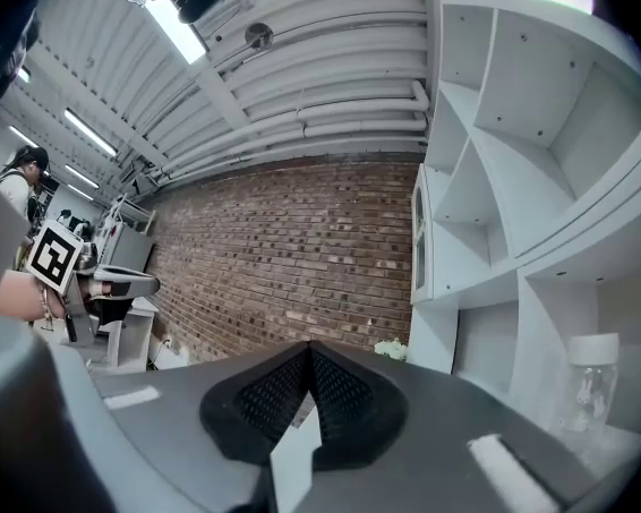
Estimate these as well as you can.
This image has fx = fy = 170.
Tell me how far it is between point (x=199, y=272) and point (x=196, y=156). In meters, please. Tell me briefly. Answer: Best guess: 1.40 m.
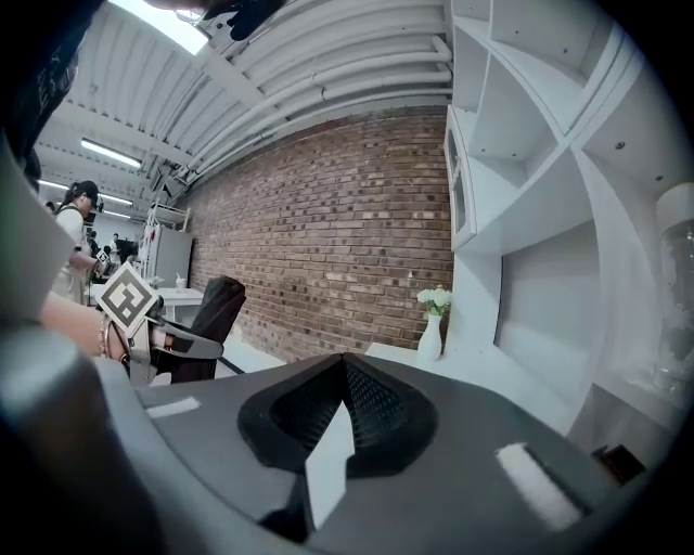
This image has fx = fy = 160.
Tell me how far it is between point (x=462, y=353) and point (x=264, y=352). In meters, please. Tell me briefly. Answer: Best guess: 1.41 m.
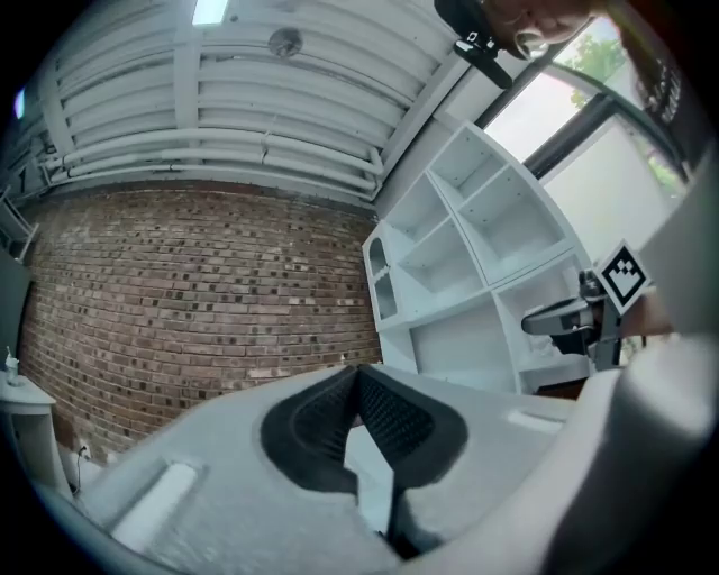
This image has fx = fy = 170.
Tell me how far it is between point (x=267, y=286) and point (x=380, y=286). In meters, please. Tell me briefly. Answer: Best guess: 0.68 m.
